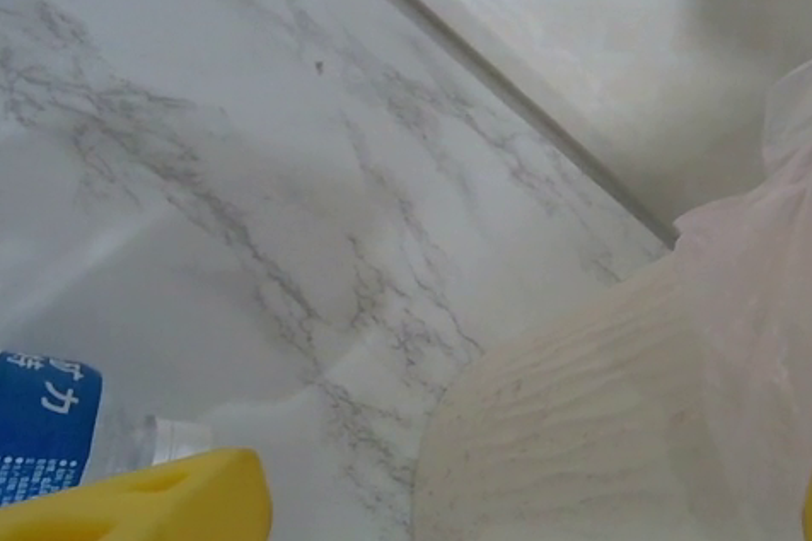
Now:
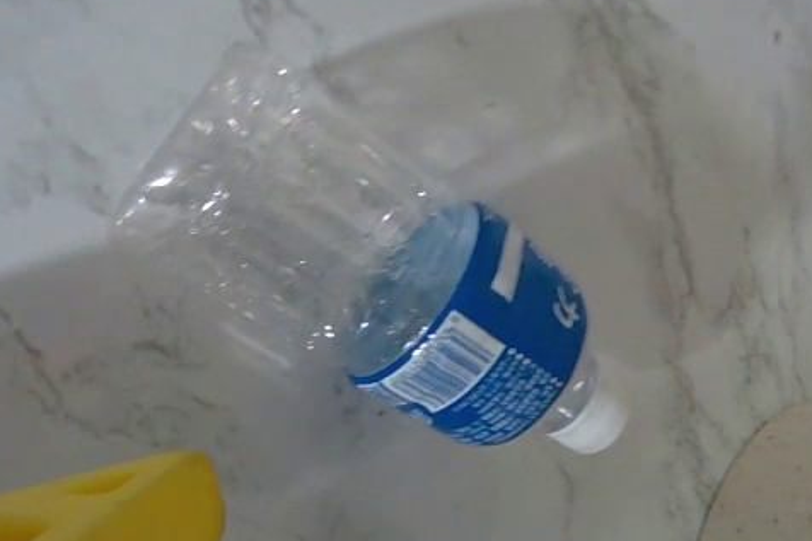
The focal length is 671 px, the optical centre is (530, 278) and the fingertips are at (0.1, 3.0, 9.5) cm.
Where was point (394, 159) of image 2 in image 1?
out of view
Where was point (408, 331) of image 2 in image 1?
out of view
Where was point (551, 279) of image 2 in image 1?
[35, 378]
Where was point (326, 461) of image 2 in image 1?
out of view
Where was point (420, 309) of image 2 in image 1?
out of view
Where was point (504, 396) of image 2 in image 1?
[12, 498]
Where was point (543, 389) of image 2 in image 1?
[55, 475]
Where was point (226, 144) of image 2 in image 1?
out of view
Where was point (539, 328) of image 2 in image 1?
[26, 426]
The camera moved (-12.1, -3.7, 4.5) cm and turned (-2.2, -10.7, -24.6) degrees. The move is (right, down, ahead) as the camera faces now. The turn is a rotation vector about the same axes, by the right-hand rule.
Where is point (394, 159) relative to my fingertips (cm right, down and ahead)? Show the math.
Match in image 1: out of view, so can't triangulate
Depth ≈ 22.9 cm
Right of the camera = (x - centre x) · depth / focal length = (394 - 530) · 22.9 / 671 = -4.6 cm
Down from the camera = (y - centre y) · depth / focal length = (159 - 278) · 22.9 / 671 = -4.1 cm
Offset = (right, down, depth) - fingertips = (-4.6, -4.1, 22.9) - (0.1, 3.0, 9.5) = (-4.7, -7.1, 13.4) cm
Would the fingertips close on that exact spot? no
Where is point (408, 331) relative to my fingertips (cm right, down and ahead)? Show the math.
Match in image 1: out of view, so can't triangulate
Depth ≈ 17.7 cm
Right of the camera = (x - centre x) · depth / focal length = (408 - 530) · 17.7 / 671 = -3.2 cm
Down from the camera = (y - centre y) · depth / focal length = (331 - 278) · 17.7 / 671 = 1.4 cm
Offset = (right, down, depth) - fingertips = (-3.2, 1.4, 17.7) - (0.1, 3.0, 9.5) = (-3.3, -1.6, 8.2) cm
Would the fingertips close on that exact spot? no
